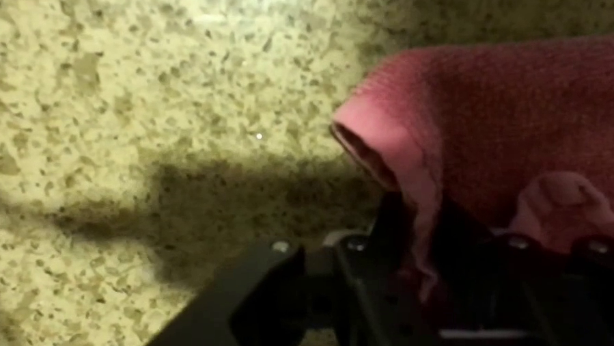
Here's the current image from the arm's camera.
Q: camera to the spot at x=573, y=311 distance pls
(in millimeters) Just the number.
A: 92
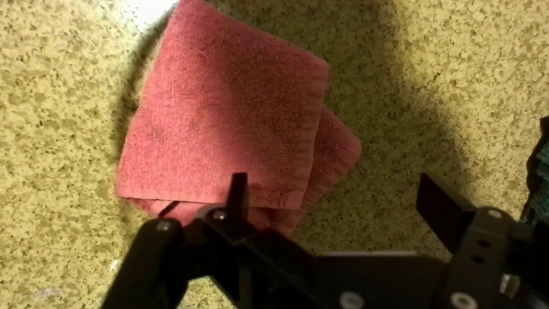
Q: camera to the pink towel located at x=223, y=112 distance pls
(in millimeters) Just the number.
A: 210
